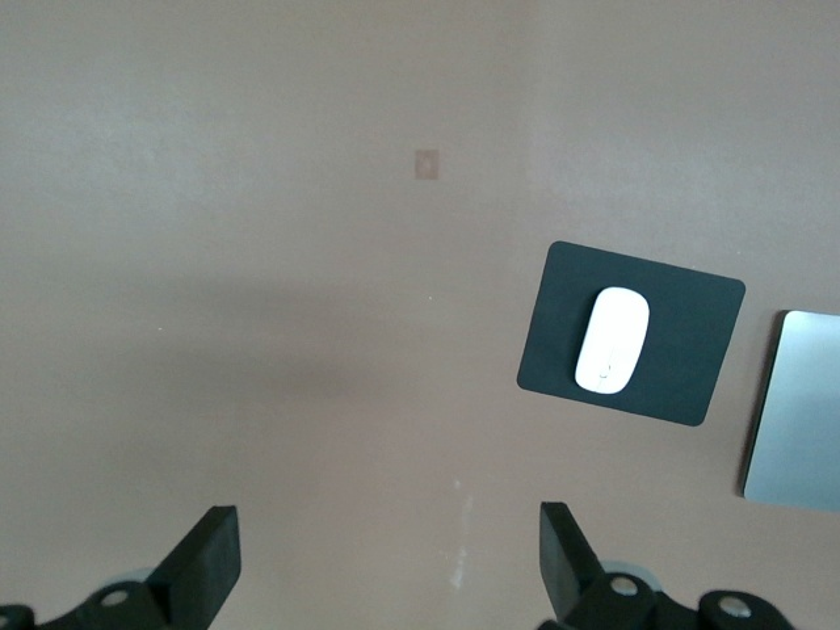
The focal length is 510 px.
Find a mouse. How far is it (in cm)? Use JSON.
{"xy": [612, 340], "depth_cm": 51.6}
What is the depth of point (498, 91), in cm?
50.4
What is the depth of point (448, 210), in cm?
52.7
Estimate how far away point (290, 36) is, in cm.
50.9
